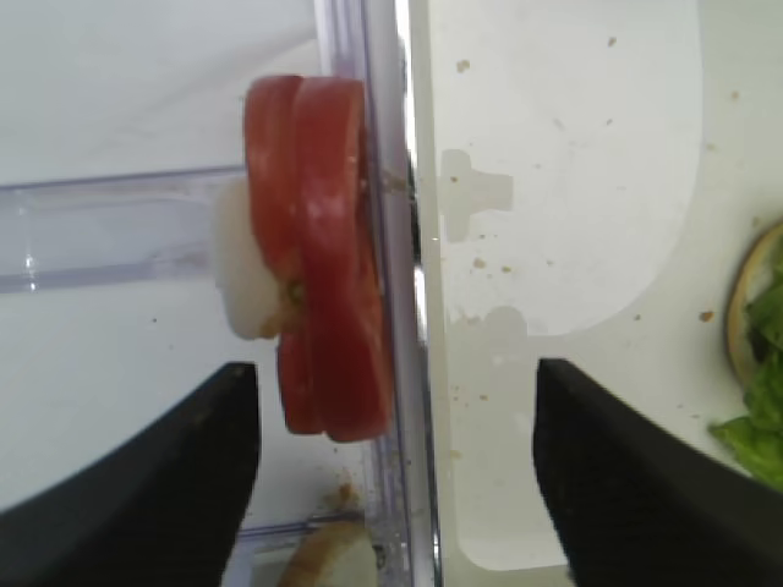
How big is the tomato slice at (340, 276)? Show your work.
Actual size ≈ 8.4 cm
Opposite edges: (321, 78), (357, 439)
Apparent size = √((357 − 321)² + (439 − 78)²) = 363 px
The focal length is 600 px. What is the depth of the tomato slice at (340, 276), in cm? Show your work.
Depth = focal length × actual size / apparent size = 600 × 8.4 / 363 = 13.9 cm
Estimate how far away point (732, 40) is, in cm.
18.2
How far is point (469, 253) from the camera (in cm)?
19.9
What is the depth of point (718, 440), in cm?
22.3
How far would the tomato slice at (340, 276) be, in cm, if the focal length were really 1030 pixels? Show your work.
Depth = focal length × actual size / apparent size = 1030 × 8.4 / 363 = 23.8 cm
